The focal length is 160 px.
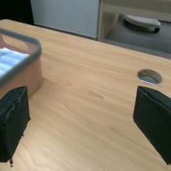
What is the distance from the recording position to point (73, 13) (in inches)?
55.39

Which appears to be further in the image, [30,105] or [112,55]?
[112,55]

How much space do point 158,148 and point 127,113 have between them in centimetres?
19.8

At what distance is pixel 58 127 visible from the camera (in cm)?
24.9

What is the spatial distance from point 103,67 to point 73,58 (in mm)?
77

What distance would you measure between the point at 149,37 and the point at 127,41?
234 mm

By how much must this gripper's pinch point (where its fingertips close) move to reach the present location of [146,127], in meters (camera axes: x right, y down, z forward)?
(0.037, 0.017, -0.024)

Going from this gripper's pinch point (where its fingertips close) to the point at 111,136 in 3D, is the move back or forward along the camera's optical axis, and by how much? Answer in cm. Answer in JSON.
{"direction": "forward", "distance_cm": 13.0}

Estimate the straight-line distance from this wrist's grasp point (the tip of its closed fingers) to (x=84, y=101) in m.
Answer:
0.178

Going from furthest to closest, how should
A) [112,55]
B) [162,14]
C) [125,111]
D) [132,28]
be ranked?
[132,28]
[162,14]
[112,55]
[125,111]

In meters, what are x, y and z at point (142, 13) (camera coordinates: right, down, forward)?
(0.433, -0.546, 1.230)

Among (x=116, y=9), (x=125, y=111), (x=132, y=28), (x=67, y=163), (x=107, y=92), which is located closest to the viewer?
(x=67, y=163)

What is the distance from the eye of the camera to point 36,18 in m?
1.584

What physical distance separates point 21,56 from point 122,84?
8.47 inches

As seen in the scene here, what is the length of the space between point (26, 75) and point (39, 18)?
152.7 cm

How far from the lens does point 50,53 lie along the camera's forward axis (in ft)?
1.307

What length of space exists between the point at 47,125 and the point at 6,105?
19.3 cm

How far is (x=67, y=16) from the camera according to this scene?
4.745ft

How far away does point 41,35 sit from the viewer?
1.533 ft

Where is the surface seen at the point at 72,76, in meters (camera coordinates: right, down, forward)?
(-0.030, -0.019, 0.337)

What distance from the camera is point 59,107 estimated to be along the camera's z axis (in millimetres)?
278

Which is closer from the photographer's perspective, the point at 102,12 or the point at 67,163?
the point at 67,163

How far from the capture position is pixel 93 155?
0.724 feet

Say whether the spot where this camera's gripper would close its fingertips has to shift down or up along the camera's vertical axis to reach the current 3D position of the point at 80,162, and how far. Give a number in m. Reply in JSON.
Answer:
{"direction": "down", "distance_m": 0.100}

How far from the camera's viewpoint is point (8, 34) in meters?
0.304

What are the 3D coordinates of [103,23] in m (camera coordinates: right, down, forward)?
(0.161, -0.567, 1.432)

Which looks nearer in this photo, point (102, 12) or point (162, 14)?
point (162, 14)
